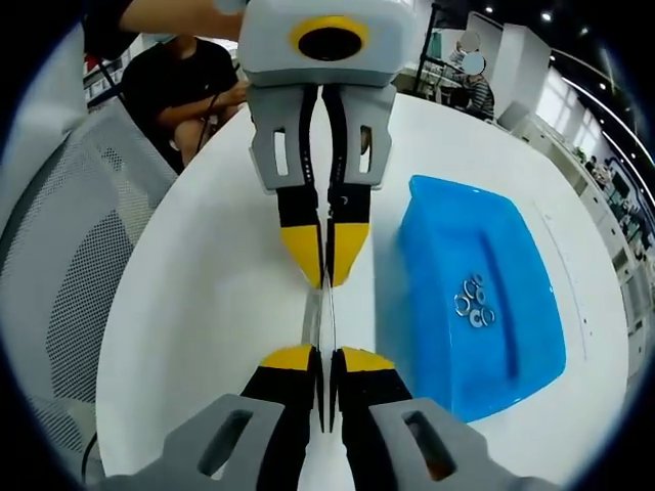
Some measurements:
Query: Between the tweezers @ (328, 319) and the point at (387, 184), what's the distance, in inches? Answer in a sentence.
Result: From the tweezers @ (328, 319) to the point at (387, 184) it is 6.3 in.
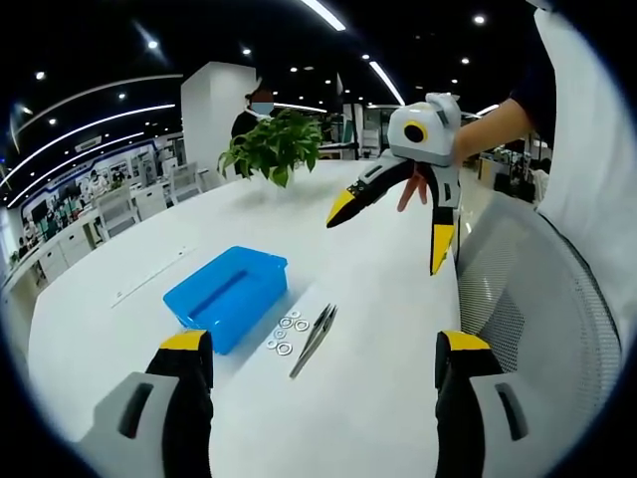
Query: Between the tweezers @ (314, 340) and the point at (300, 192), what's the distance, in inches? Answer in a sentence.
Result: From the tweezers @ (314, 340) to the point at (300, 192) it is 26.9 in.
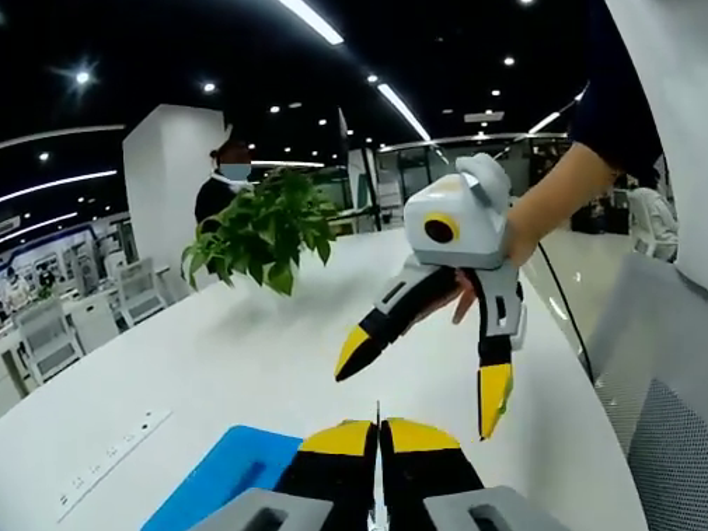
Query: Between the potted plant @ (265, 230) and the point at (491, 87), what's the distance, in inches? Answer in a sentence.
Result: From the potted plant @ (265, 230) to the point at (491, 87) it is 204.3 in.
